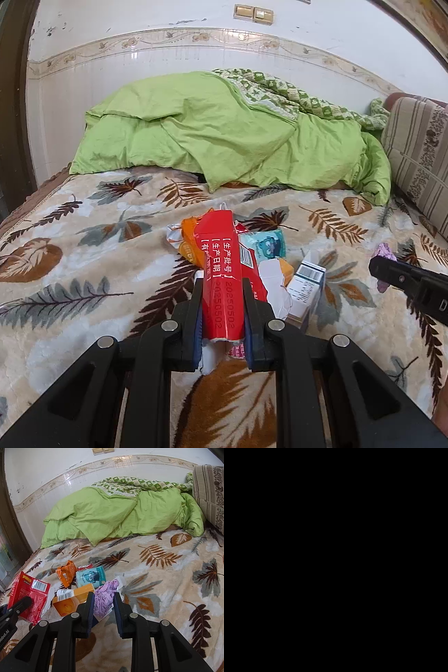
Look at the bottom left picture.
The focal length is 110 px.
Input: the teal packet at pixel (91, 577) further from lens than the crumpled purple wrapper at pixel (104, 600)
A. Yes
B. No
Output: A
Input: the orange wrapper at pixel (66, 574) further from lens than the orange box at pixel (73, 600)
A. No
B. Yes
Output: B
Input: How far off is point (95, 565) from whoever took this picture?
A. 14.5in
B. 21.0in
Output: A
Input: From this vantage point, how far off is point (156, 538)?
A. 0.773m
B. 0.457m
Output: B
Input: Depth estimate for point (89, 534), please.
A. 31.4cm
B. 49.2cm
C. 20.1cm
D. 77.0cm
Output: B
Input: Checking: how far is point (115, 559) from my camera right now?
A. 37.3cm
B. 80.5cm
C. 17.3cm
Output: A
